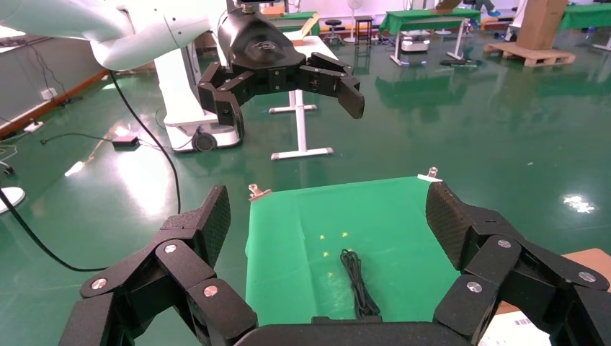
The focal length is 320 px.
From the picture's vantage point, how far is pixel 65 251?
101.5 centimetres

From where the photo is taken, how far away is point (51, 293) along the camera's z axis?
32.73 inches

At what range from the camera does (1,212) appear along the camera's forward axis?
1.12 m

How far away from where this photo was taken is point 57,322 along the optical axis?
0.76 metres

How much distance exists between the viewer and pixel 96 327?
7.3 cm

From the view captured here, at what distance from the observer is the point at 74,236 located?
1.07 meters
